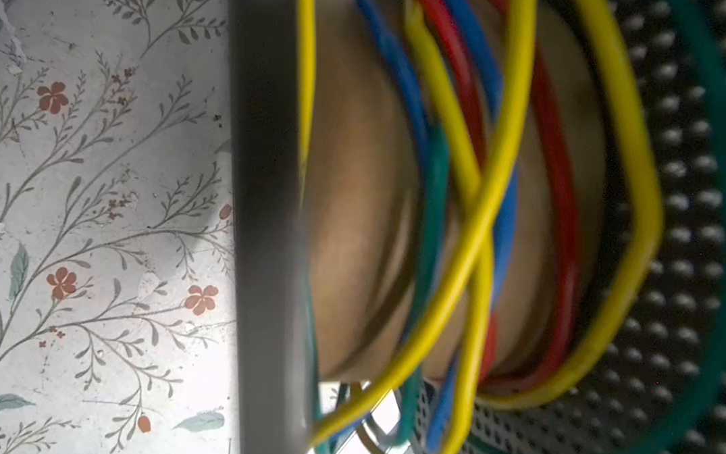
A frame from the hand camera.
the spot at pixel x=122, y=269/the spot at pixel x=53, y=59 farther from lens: the spot at pixel x=122, y=269
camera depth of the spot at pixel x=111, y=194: 8.3 inches
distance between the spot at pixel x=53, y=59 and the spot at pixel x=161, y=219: 3.5 inches
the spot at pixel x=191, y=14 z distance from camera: 8.3 inches
